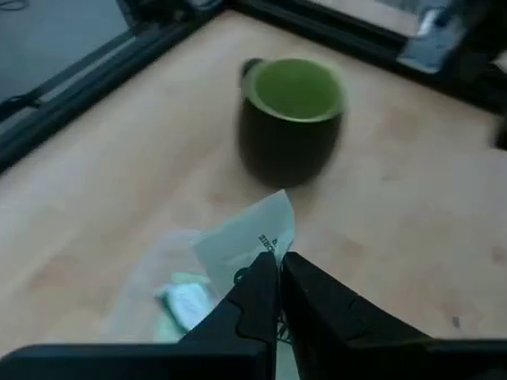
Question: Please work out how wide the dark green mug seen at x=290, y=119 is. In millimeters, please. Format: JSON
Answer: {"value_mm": 90}

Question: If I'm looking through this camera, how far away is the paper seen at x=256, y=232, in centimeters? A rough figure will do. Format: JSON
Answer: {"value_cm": 12}

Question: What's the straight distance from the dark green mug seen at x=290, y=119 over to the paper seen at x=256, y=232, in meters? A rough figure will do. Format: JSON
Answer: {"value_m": 0.19}

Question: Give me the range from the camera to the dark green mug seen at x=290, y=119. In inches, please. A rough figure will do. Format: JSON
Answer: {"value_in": 11}

